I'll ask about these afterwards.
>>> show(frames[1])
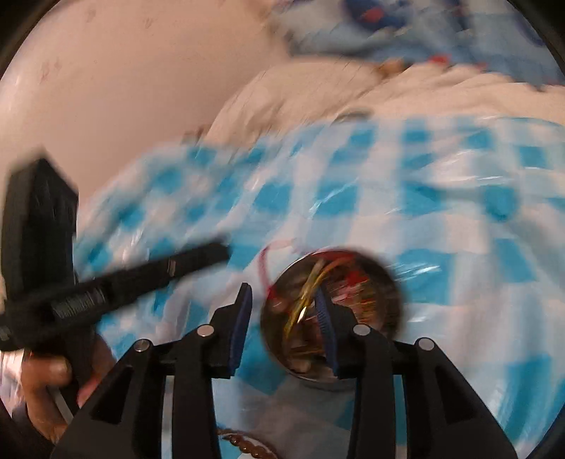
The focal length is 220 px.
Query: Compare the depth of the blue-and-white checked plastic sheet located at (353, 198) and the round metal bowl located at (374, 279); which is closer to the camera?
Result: The round metal bowl
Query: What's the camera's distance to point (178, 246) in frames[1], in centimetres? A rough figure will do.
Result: 32 centimeters
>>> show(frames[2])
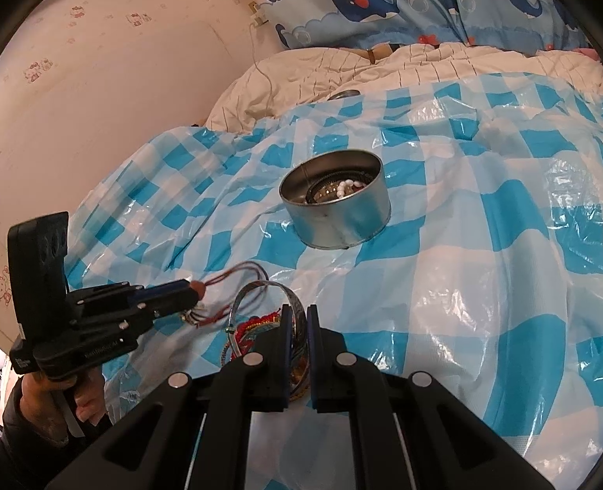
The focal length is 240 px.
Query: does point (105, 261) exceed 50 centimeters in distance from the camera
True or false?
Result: False
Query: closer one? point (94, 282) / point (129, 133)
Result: Point (94, 282)
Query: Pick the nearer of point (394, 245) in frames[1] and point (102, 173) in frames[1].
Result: Point (394, 245) in frames[1]
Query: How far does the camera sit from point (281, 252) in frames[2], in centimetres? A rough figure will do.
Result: 23 centimeters
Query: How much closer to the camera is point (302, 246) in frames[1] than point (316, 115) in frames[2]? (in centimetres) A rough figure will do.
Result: 20 centimeters
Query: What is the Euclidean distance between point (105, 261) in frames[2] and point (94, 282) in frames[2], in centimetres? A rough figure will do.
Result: 4 centimeters
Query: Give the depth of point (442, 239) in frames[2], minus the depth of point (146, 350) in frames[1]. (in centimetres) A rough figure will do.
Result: 8 centimeters
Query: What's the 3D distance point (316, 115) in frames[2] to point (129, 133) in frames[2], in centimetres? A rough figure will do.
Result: 71 centimeters
